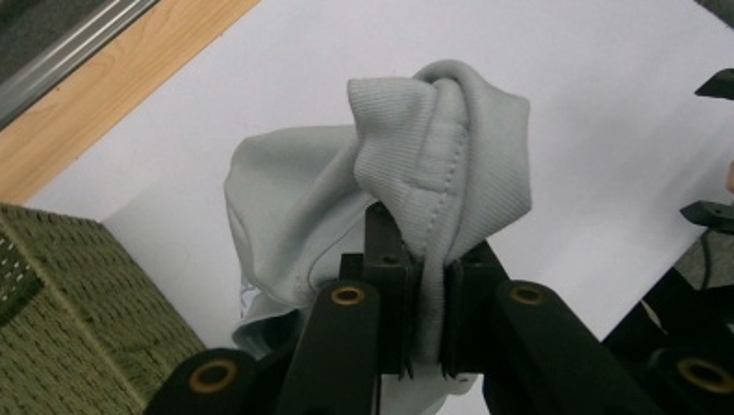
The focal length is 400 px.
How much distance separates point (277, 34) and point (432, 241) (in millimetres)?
422

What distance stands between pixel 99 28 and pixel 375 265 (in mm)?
570

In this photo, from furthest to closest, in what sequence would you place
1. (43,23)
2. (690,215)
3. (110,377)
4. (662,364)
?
(43,23)
(110,377)
(690,215)
(662,364)

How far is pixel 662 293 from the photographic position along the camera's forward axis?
1.450ft

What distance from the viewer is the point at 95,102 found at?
1.444ft

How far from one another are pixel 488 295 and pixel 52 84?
0.579 meters

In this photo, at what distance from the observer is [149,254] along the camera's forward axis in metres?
0.405

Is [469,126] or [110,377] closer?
[469,126]

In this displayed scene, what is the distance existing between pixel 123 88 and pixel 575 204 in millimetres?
497

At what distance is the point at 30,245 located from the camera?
0.970 feet

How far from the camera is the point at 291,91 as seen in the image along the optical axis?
0.431 m

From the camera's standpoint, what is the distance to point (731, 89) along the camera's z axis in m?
0.288

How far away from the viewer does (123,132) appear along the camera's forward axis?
16.74 inches

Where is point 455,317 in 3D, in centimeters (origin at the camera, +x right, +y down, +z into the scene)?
(1.8, 2.2, 8.1)

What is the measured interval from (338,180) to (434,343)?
5.6 centimetres

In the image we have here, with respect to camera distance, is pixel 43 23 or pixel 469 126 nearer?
pixel 469 126

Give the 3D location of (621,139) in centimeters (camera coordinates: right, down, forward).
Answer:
(26.7, -7.1, 41.7)

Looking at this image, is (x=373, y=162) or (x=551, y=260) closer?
(x=373, y=162)

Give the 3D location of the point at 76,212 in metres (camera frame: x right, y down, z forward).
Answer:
(-0.297, 0.005, 0.412)

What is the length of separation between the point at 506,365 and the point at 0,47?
5.292 feet

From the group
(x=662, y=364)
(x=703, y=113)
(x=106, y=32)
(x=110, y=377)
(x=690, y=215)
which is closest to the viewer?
(x=662, y=364)

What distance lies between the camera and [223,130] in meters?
0.425

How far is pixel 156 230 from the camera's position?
1.340ft
